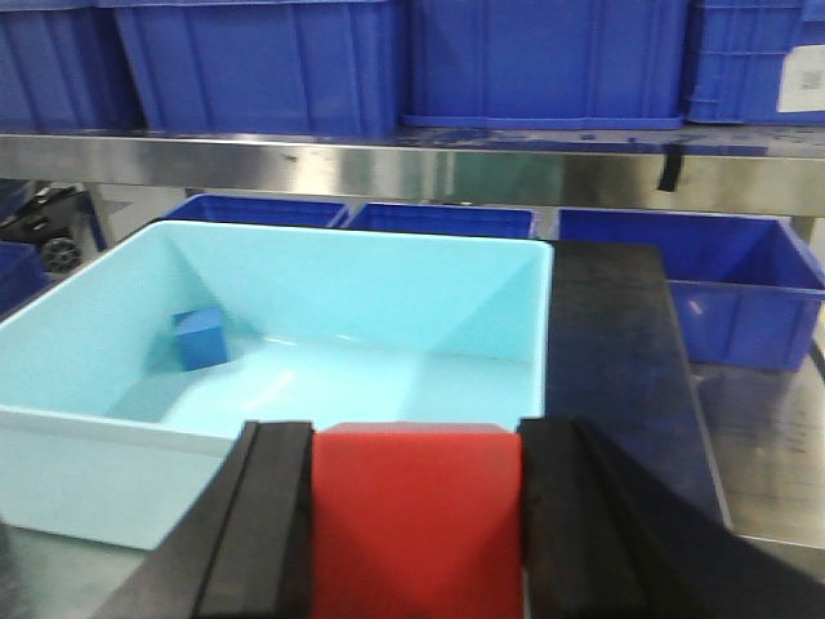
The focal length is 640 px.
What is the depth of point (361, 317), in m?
0.515
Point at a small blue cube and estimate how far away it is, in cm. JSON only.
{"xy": [203, 341], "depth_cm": 49.5}
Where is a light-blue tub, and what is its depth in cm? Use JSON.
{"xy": [388, 277], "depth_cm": 49.3}
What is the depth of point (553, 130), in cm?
79.5
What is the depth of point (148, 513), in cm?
33.4
